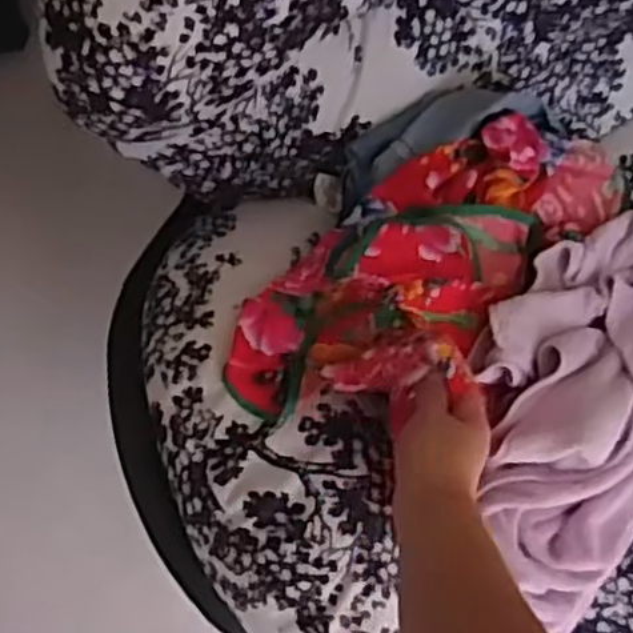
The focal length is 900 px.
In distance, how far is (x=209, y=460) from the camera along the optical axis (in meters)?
0.762

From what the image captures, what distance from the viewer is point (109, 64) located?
639mm

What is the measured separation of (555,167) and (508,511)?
0.325 meters

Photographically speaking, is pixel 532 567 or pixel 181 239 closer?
pixel 532 567

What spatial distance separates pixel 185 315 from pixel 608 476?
15.51 inches

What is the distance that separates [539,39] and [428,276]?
303mm

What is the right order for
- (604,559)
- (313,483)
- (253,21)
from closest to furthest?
1. (253,21)
2. (313,483)
3. (604,559)

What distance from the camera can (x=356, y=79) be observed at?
0.845m

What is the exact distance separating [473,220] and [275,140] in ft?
0.648

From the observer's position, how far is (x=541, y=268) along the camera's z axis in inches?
31.99

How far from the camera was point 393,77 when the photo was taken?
86.0 centimetres

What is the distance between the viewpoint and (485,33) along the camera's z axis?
34.61 inches

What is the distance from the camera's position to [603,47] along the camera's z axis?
0.946 m

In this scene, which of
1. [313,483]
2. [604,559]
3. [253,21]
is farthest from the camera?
[604,559]

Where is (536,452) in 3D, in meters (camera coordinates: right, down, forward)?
(0.183, 0.114, 0.769)

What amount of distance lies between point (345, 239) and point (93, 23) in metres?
0.286

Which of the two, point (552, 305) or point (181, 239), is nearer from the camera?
point (552, 305)

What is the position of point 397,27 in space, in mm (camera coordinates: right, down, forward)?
(74, -266, 839)

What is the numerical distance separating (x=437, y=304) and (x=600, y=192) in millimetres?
240

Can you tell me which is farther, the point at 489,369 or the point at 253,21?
the point at 489,369

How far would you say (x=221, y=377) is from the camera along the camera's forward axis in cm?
77.0

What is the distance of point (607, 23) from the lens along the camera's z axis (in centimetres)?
92.5

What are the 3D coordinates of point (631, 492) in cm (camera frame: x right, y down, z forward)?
(28.1, 15.8, 83.0)
